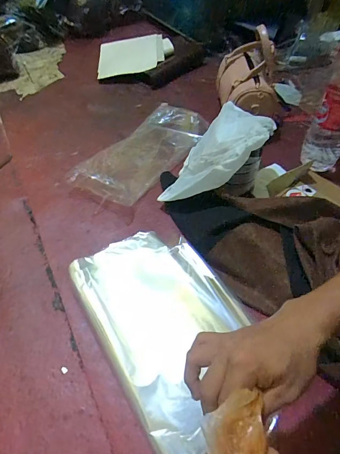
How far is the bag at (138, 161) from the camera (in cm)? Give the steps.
Edge pixels: (94, 194), (201, 116)
Physical size ≈ 33.6 cm
Apparent size = √((201 − 94)² + (194 − 116)²) = 132 px
Focal length ≈ 320 px
Depth = focal length × physical size / apparent size = 320 × 33.6 / 132 = 81.5 cm
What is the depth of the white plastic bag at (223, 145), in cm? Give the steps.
Edge pixels: (233, 103), (161, 202)
Physical size ≈ 25.7 cm
Apparent size = √((233 − 161)² + (202 − 103)²) = 122 px
Depth = focal length × physical size / apparent size = 320 × 25.7 / 122 = 67.4 cm
